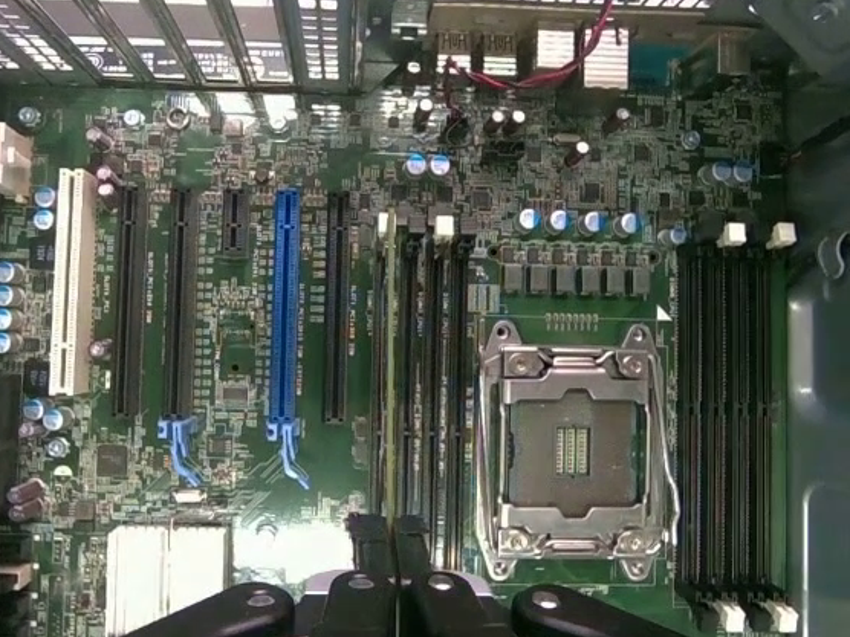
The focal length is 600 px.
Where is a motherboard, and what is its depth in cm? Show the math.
Position in the image: (402, 300)
Opposite edges: (24, 377), (784, 371)
Span in the image = sqrt((784 - 24)**2 + (377 - 371)**2) = 760 px
Real span ~ 30.6 cm
Depth = focal length * real span / span in the image = 600 * 30.6 / 760 = 24.2 cm
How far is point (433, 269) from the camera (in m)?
0.241
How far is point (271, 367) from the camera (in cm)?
23.5
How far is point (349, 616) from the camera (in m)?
0.089
